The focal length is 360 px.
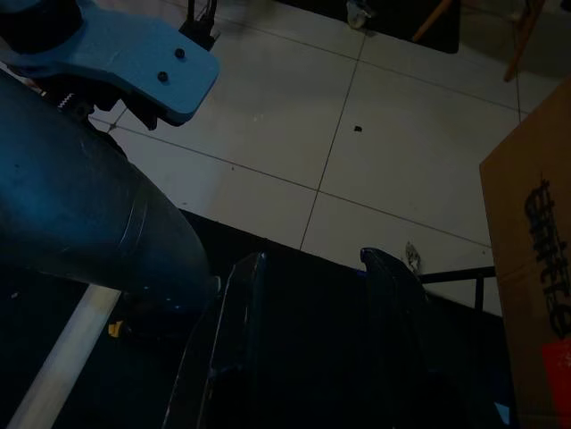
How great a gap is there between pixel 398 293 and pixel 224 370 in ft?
0.142

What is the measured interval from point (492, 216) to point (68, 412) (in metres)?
0.768

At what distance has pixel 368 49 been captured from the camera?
130.8 cm

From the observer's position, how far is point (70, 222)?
0.640 feet

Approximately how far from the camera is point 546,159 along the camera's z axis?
372mm

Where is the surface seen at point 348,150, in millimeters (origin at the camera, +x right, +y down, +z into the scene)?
(194, -171, 1053)

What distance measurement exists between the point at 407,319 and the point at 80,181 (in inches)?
7.45

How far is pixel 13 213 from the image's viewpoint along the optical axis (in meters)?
0.169

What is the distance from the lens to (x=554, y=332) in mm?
324

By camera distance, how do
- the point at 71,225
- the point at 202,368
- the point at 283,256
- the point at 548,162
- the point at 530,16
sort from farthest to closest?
the point at 530,16 > the point at 283,256 > the point at 548,162 > the point at 71,225 > the point at 202,368

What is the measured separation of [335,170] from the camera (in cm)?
101.2

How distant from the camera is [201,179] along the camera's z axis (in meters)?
0.948

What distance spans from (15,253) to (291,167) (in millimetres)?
841

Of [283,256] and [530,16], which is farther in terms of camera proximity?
[530,16]

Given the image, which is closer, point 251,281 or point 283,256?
point 251,281

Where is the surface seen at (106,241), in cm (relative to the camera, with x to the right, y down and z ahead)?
(-10.9, 2.0, 22.1)

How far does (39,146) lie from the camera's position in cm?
17.7

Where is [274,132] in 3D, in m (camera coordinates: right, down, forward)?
(-0.023, -0.223, 1.054)

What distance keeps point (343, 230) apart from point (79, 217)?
2.534 feet

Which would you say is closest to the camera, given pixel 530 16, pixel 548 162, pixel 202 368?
pixel 202 368

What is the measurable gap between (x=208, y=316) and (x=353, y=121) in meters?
1.102

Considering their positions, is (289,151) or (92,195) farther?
(289,151)

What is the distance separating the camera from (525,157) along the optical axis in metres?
0.409
